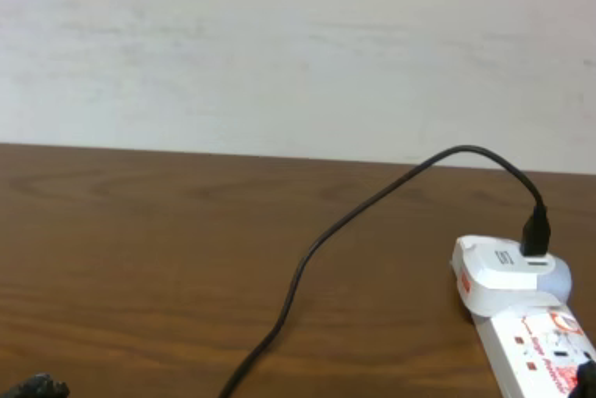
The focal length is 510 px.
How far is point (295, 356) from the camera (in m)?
0.335
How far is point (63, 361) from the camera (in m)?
0.322
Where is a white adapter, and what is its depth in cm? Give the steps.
Pixel: (515, 286)
Endpoints: (493, 368), (583, 332)
Span in pixels = √((583 - 493)² + (368 - 332)²) = 97 px
Actual span ≈ 6.3 cm
Depth = focal length · actual span / span in pixels = 510 · 6.3 / 97 = 33.1 cm
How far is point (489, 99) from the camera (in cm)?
58.3
